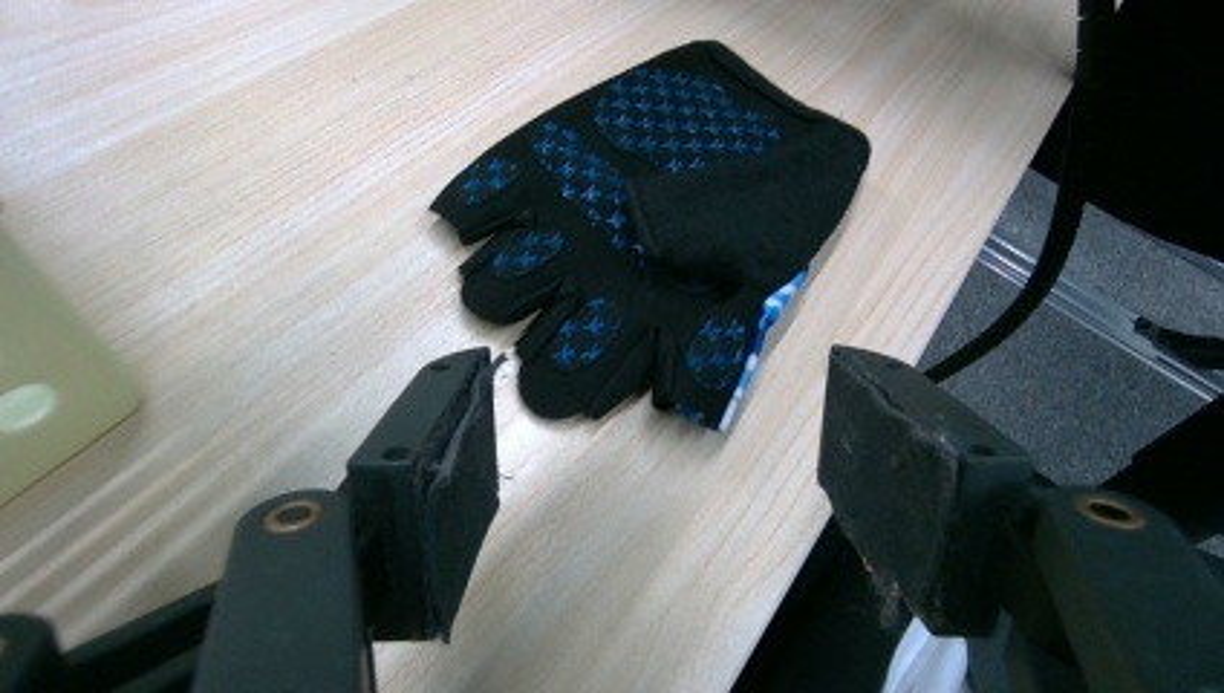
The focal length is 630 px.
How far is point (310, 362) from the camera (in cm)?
13.5
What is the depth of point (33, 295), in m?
0.090
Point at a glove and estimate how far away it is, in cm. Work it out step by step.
Pixel: (656, 203)
Endpoints: (489, 153), (781, 311)
Size in pixels = √((781 - 489)² + (311 - 153)²) = 332 px
Physical size ≈ 8.4 cm
Depth = focal length × physical size / size in pixels = 630 × 8.4 / 332 = 15.9 cm
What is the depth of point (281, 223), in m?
0.152
